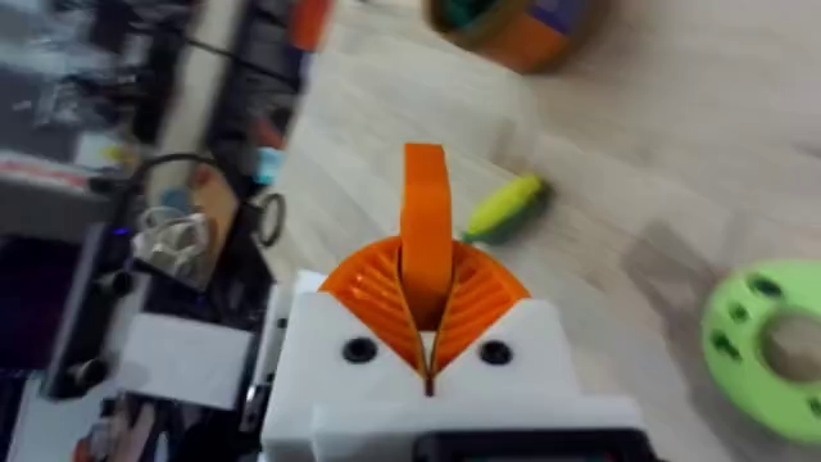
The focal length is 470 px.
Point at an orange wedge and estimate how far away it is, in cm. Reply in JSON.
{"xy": [426, 207], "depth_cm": 15.3}
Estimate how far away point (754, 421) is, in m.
0.266
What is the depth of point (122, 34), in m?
3.200
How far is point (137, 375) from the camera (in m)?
0.328
